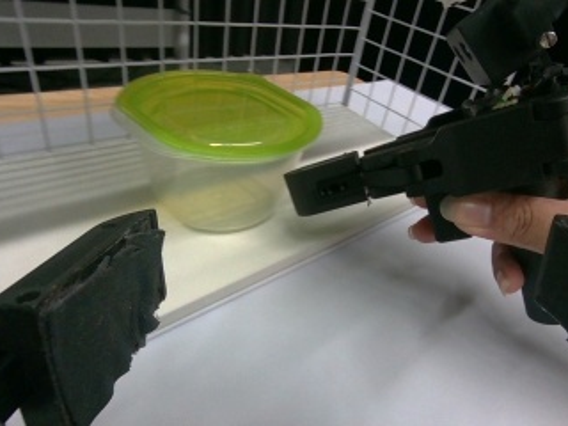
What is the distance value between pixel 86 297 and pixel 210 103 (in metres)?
0.195

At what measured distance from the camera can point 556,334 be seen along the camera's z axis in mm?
222

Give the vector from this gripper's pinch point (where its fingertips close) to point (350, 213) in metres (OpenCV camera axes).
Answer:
(0.028, -0.007, 0.152)

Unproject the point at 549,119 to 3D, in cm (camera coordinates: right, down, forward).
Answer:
(9.6, -3.4, 13.2)

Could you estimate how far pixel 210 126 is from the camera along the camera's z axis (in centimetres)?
23.2

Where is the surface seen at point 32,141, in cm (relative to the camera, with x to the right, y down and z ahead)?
(-16.7, -4.8, 27.0)

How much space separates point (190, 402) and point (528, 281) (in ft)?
0.550

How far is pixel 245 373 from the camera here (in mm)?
176

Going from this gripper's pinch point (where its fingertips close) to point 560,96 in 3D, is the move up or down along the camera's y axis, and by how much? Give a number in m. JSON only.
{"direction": "up", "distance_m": 0.050}

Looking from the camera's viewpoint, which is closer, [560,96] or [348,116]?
[560,96]

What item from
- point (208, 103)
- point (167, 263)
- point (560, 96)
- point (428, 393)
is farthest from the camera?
point (208, 103)

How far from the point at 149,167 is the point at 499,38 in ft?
0.592

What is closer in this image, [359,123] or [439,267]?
[439,267]

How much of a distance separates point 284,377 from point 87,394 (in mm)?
125

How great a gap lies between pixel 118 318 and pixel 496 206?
0.149 meters

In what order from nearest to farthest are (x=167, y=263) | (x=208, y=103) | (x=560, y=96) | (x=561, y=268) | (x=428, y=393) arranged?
(x=561, y=268)
(x=560, y=96)
(x=428, y=393)
(x=167, y=263)
(x=208, y=103)

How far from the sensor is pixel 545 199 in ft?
0.500

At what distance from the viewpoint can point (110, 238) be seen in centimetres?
7.7

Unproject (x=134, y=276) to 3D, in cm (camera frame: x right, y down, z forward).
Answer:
(-2.9, 1.2, 7.8)

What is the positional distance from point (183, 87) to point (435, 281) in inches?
7.80

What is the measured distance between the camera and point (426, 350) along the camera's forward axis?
20.0cm

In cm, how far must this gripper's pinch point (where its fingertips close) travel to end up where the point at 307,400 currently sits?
9.6

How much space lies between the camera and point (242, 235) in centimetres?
23.0

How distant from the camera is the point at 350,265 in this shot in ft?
0.795

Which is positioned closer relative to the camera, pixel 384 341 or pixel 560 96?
pixel 560 96

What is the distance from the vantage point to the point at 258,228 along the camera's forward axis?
0.238 m

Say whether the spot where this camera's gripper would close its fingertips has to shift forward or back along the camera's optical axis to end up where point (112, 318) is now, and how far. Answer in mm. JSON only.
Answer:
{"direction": "back", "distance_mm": 41}
